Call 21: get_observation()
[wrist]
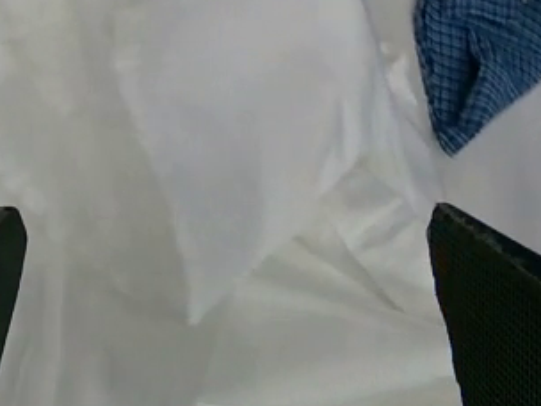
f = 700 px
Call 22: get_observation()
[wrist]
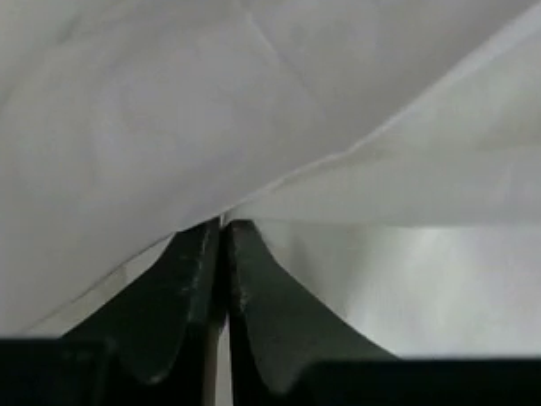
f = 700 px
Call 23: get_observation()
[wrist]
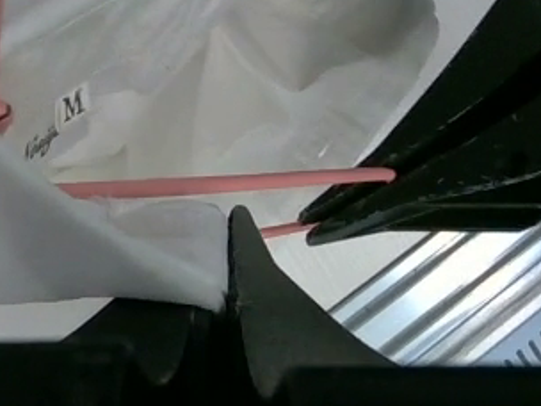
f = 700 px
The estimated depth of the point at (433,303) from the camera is 49.4 cm.
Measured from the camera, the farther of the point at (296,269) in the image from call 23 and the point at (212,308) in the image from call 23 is the point at (296,269) in the image from call 23.
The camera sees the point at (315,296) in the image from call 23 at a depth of 47.5 cm.
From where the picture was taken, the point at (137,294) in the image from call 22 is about 9.7 cm away.
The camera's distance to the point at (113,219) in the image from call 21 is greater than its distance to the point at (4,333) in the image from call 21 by 9.3 cm.
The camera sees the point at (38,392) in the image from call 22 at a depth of 3.3 cm.
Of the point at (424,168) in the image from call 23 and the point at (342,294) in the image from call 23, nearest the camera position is the point at (424,168) in the image from call 23.
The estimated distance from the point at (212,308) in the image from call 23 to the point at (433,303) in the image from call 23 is 42.1 cm.
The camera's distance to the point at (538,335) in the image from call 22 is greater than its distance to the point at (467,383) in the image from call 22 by 23.7 cm.
